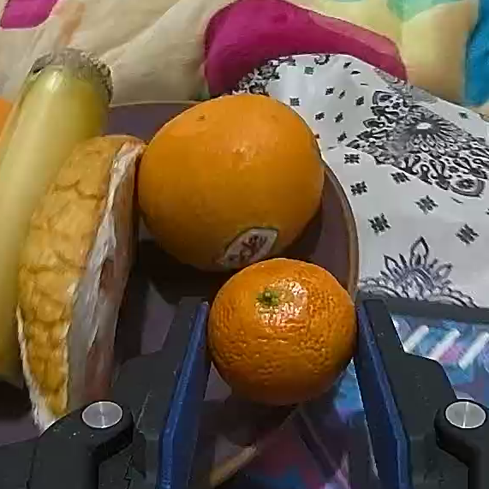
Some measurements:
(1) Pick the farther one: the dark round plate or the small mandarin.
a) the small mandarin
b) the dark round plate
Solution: b
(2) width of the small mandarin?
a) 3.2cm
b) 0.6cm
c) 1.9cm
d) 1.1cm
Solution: a
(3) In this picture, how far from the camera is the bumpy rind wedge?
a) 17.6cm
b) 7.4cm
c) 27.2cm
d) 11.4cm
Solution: d
